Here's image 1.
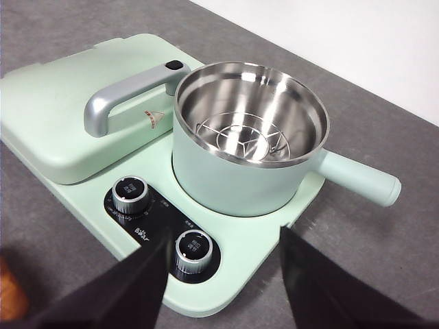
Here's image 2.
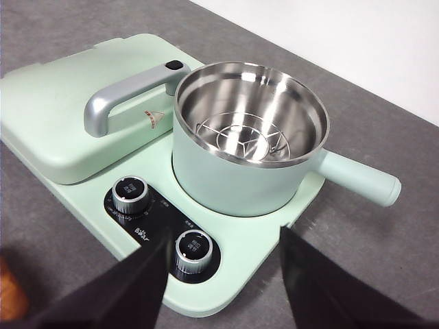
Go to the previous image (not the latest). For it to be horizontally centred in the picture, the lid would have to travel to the right.
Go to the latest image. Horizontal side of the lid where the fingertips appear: right
